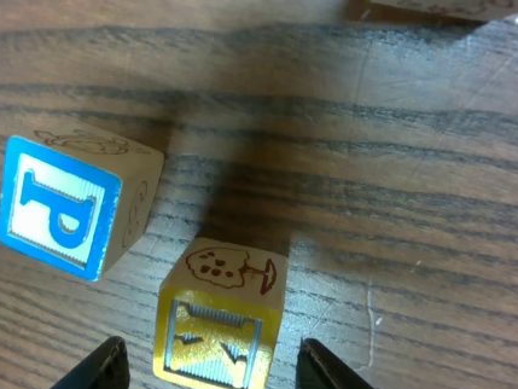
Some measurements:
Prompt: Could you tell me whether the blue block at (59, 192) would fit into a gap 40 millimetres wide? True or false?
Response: True.

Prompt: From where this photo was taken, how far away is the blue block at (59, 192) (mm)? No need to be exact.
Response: 93 millimetres.

